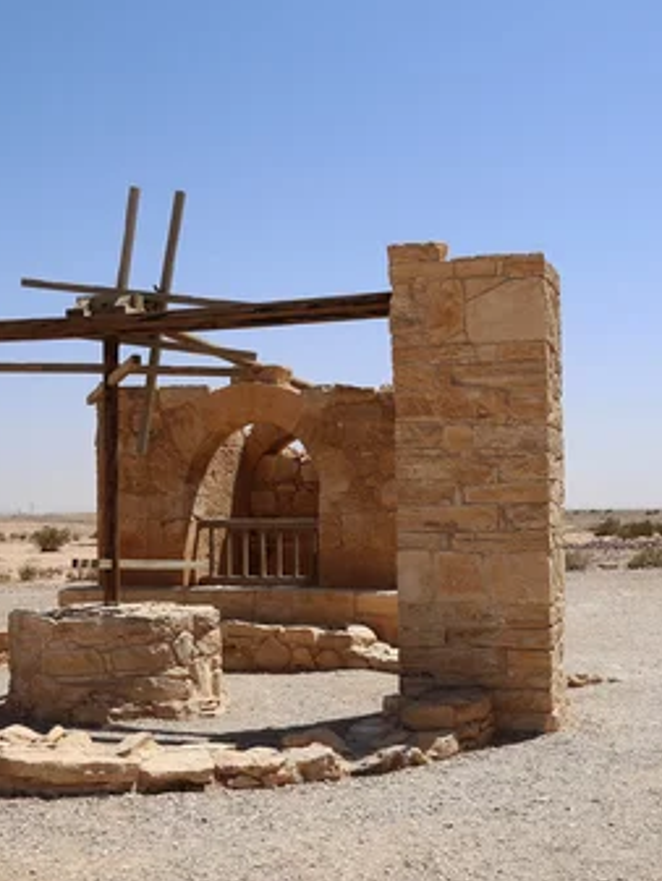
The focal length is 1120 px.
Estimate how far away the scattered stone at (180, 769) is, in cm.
569.9
